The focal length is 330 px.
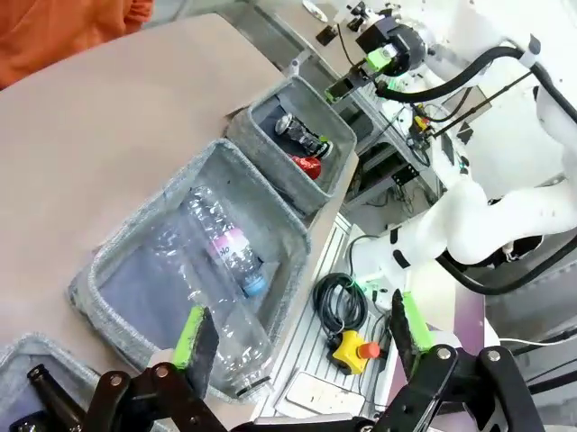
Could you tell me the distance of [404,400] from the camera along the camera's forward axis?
0.080 m

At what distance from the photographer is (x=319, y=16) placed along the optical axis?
1844 mm

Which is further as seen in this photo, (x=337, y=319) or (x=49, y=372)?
(x=337, y=319)

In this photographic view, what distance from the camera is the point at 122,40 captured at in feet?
1.706

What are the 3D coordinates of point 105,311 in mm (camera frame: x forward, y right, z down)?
(244, -159, 78)

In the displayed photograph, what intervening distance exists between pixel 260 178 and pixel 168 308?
219 mm

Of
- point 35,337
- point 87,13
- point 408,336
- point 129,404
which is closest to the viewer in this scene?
point 129,404

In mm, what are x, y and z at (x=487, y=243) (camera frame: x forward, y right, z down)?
(614, 425, 48)

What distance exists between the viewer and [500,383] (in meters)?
0.077

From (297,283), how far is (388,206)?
2493 millimetres

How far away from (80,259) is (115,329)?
5.39 inches

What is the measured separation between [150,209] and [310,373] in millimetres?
491

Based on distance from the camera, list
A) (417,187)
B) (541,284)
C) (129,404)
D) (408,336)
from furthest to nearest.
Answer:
(417,187), (541,284), (408,336), (129,404)

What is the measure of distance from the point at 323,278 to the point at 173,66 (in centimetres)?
59.4

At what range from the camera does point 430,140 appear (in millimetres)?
1892

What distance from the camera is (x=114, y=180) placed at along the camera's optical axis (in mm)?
415

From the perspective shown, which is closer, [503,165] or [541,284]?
[541,284]

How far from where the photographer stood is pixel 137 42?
0.543 meters

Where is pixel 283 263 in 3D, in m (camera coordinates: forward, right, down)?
(0.519, -0.009, 0.067)

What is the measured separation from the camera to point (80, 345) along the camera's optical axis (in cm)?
30.0

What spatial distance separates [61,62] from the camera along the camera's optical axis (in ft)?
1.358

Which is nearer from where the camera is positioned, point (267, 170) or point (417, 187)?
point (267, 170)

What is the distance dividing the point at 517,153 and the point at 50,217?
3.566m
